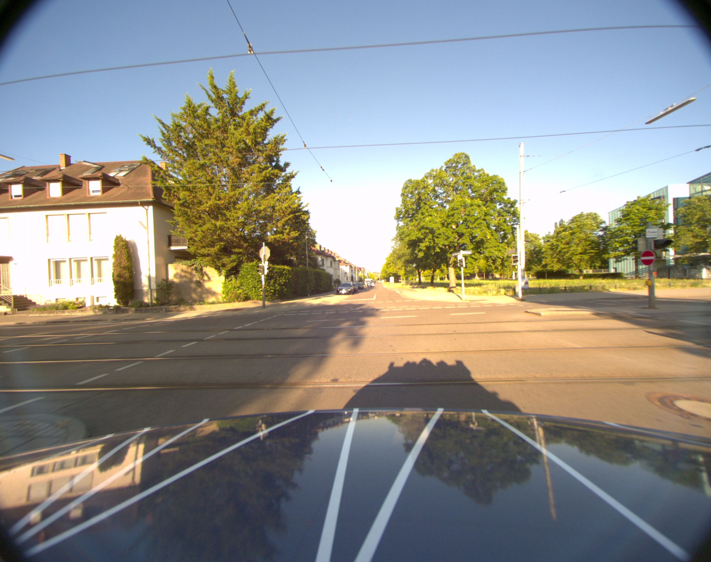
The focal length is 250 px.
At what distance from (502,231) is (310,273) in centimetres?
1954

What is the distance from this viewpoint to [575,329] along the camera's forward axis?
729cm

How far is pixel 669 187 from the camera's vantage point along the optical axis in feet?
130

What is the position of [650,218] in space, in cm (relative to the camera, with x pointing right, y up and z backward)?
(3434, 769, -2917)

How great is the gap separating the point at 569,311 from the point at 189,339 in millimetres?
14970

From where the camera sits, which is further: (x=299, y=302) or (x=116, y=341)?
(x=299, y=302)

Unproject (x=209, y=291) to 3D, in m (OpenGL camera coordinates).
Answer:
(-10.78, -0.53, -18.21)

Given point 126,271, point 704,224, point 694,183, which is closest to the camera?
point 126,271

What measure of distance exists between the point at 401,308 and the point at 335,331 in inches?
292

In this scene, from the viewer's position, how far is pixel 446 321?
31.0 ft

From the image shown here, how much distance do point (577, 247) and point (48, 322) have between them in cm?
5507

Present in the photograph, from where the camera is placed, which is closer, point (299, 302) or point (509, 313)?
point (509, 313)

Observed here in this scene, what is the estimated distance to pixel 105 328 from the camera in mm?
11096

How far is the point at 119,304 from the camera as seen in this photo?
16542mm

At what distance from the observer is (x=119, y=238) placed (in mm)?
16721

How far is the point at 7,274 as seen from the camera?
18.3 metres

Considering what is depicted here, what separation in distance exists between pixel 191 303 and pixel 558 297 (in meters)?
24.7

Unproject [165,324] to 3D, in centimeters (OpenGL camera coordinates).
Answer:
(-916, -193, -1195)

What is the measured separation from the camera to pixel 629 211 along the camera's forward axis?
3075cm

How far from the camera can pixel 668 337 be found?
618 centimetres

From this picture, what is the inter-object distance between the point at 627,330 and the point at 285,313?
46.5ft

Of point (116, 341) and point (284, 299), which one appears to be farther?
point (284, 299)

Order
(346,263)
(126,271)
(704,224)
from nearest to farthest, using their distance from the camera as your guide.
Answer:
(126,271), (704,224), (346,263)
